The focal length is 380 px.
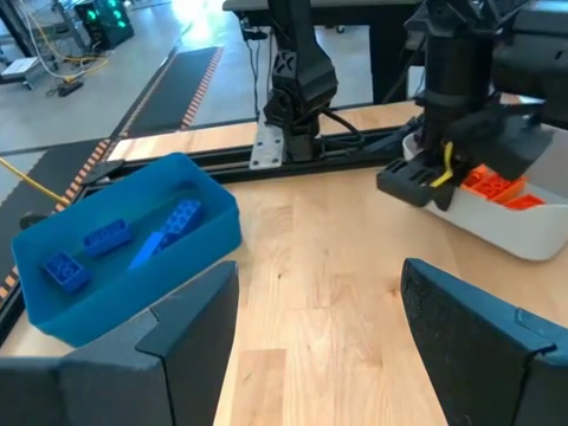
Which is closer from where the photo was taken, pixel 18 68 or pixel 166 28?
pixel 18 68

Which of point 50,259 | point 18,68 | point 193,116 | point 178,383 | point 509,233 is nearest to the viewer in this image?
point 178,383

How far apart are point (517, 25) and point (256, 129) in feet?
1.583

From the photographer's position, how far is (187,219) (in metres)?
0.525

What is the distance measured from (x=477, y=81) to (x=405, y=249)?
0.197 meters

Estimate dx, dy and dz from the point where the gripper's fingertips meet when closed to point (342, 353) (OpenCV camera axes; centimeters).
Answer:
(4.6, 11.5, 25.9)

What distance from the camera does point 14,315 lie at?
1.559ft

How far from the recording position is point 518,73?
11.16 inches

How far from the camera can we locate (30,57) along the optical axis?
4.079 m

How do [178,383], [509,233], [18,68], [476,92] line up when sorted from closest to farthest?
[178,383] → [476,92] → [509,233] → [18,68]

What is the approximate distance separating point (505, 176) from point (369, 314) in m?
0.185

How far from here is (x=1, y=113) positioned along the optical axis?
3453 millimetres

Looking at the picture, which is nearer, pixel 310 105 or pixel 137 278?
pixel 137 278

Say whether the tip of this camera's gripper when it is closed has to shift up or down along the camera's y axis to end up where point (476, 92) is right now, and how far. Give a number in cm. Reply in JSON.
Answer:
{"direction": "up", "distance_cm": 12.6}

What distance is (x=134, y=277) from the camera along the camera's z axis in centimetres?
41.6

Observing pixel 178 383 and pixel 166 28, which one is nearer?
pixel 178 383

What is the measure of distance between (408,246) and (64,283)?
424mm

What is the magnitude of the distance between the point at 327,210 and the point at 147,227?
25.9 centimetres

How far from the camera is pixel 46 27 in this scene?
162.75 inches

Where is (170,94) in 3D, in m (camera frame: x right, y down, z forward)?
(-0.896, -0.943, 3.044)

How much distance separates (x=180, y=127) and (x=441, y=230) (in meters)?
2.394

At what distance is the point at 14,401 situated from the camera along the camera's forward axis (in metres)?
0.036

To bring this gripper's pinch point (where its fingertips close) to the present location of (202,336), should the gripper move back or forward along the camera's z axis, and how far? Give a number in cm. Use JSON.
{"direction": "back", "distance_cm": 3.5}

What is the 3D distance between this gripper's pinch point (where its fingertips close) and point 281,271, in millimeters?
352

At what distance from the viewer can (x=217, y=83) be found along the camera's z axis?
9.985 ft

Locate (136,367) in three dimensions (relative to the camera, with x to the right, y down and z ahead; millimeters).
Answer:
(-20, 21, 51)

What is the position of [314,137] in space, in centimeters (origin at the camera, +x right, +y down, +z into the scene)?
(4.4, -11.0, 56.6)
